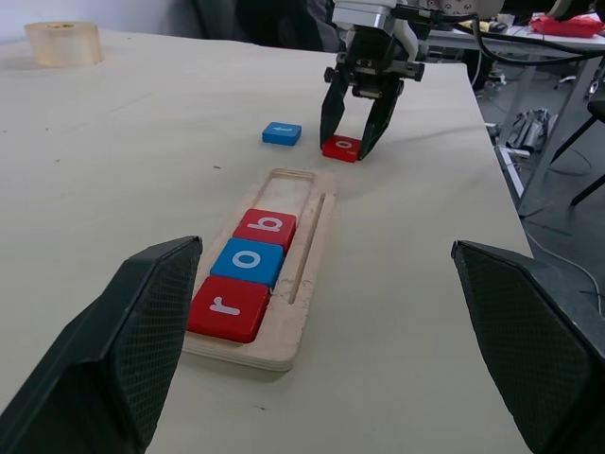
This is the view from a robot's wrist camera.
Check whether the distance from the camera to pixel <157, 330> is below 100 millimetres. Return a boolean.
true

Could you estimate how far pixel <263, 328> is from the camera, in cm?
15.0 centimetres

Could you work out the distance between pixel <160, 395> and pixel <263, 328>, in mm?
78 millimetres

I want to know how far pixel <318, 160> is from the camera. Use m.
0.302 metres

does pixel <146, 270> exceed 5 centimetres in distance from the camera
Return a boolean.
true

